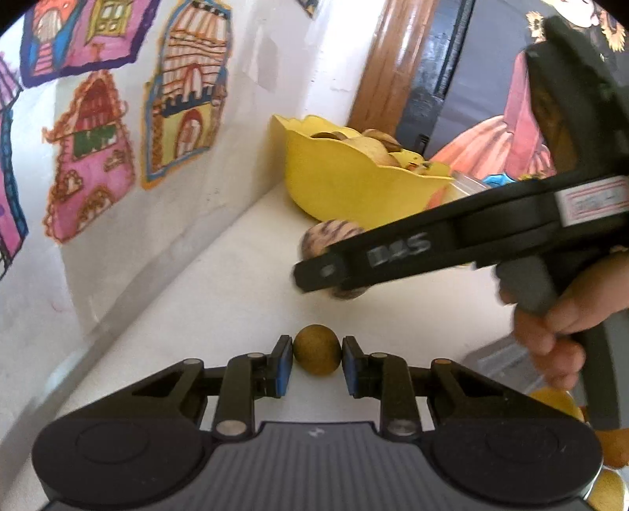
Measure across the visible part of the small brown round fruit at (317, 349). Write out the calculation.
Physical size ≈ 2.7 cm
Edge pixels: (317, 324), (317, 376)
Size in pixels = 376 - 324 = 52 px
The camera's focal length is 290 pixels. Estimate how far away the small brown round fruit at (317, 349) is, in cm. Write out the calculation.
Depth = focal length * physical size / size in pixels = 290 * 2.7 / 52 = 15.1 cm
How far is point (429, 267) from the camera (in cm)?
8.6
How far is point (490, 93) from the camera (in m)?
0.487
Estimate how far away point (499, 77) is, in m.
0.458
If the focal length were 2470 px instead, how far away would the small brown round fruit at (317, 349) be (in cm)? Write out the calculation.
Depth = focal length * physical size / size in pixels = 2470 * 2.7 / 52 = 128.2 cm
